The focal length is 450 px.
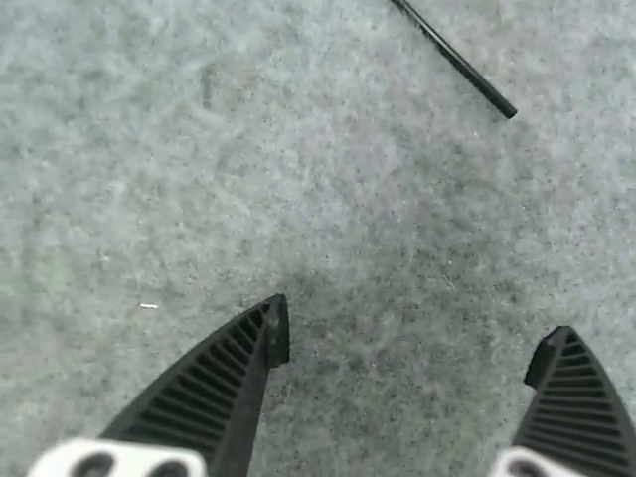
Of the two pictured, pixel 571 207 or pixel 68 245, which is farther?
pixel 571 207

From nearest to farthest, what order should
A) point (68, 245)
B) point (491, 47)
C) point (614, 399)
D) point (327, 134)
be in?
point (614, 399), point (68, 245), point (327, 134), point (491, 47)

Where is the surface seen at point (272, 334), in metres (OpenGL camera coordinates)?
(-0.014, -0.024, -0.114)

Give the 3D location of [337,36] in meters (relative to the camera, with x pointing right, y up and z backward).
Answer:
(0.003, 0.069, -0.152)

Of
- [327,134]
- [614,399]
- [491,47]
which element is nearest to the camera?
[614,399]

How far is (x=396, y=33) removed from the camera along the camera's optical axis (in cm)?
15.8

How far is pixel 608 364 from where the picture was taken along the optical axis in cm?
16.1

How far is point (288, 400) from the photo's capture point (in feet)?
0.437

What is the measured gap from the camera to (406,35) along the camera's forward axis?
0.522 ft

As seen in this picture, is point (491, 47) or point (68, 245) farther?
point (491, 47)

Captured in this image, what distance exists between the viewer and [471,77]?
161mm

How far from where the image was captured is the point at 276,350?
0.116 metres

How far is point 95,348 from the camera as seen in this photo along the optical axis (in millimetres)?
123

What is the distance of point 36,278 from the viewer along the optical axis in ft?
0.401

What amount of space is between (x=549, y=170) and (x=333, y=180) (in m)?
0.083

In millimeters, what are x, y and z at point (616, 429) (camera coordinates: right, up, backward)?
(54, -36, -84)

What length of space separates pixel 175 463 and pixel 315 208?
0.287 ft

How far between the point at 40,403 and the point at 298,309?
7.3cm

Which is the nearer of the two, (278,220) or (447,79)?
(278,220)

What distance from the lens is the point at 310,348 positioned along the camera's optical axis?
13.7cm

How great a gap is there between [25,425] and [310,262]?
88mm

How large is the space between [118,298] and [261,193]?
5.1cm

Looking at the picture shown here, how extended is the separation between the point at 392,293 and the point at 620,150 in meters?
0.112
